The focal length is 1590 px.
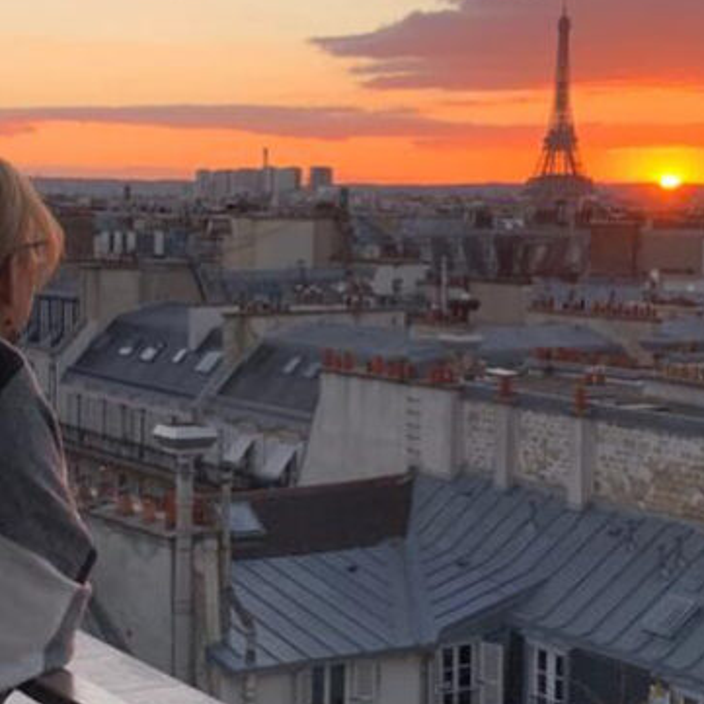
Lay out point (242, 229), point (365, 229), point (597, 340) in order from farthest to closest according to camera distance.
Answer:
point (365, 229) > point (242, 229) > point (597, 340)

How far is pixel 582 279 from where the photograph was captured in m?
54.6

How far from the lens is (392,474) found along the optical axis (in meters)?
20.9

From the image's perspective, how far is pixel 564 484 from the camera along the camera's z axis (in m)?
18.7

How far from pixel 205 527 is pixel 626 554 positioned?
456 cm

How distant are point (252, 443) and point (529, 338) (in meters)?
6.29

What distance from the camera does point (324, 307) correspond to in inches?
1420

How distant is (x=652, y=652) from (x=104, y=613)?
6130 millimetres

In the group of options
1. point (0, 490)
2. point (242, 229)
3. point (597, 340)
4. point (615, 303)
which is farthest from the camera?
point (242, 229)

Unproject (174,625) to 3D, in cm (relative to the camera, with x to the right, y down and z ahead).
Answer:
(-184, 282, 1649)

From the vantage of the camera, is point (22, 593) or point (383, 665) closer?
point (22, 593)

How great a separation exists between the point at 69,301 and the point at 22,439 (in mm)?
37715

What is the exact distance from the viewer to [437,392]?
67.2ft

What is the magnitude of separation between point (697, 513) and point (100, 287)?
23.7 metres

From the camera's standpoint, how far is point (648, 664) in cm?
1537

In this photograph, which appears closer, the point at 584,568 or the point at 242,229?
the point at 584,568

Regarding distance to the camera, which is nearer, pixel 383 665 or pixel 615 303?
pixel 383 665

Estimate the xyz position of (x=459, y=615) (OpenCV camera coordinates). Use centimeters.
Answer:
(115, 283, 1721)

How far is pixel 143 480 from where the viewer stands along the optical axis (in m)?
32.4

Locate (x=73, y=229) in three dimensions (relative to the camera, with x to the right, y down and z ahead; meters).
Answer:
(-9.35, -4.12, 52.91)

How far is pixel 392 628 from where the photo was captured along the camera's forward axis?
1715cm

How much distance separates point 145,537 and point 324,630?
215 cm

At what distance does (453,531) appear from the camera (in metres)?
19.3
